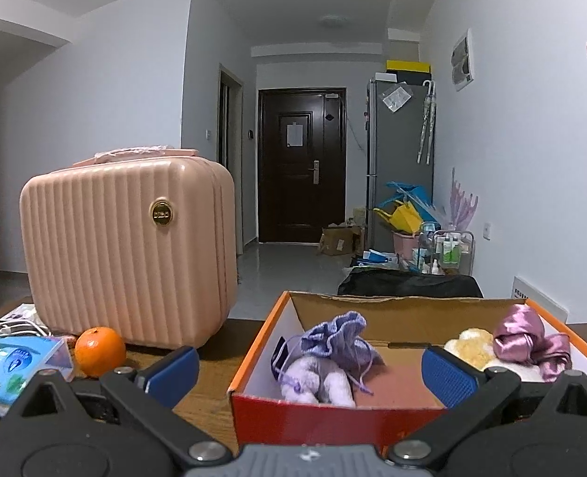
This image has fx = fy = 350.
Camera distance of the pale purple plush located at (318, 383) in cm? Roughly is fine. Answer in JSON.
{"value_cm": 27}
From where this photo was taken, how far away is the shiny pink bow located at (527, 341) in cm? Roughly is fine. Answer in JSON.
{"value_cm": 26}
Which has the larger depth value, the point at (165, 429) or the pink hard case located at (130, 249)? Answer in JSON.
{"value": "pink hard case located at (130, 249)"}
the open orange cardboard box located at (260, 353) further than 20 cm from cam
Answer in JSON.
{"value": true}
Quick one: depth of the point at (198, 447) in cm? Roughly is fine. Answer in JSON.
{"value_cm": 6}
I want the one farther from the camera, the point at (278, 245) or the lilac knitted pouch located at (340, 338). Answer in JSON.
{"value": "point at (278, 245)"}
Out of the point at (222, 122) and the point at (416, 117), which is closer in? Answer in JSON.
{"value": "point at (416, 117)"}
